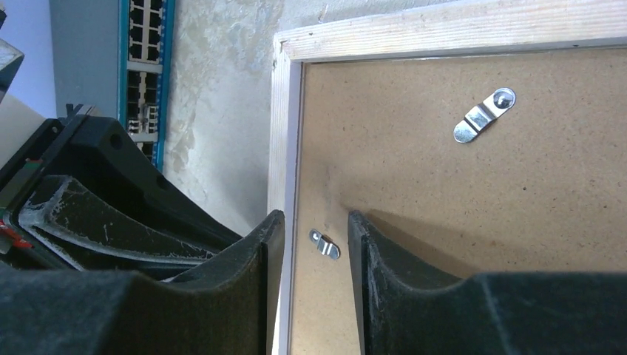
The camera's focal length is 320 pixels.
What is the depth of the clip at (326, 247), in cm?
17.7
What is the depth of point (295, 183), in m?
0.180
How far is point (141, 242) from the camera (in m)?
0.149
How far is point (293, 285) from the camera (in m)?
0.193
